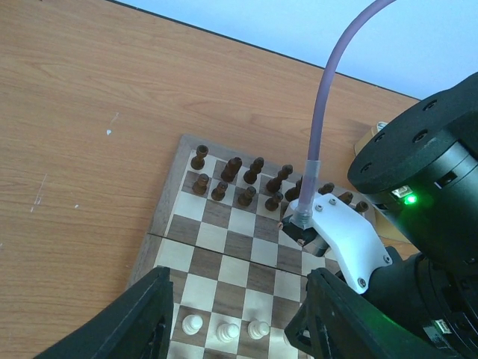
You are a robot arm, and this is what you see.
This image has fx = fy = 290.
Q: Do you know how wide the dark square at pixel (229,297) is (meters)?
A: 0.029 m
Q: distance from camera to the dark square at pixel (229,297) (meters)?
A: 0.287 m
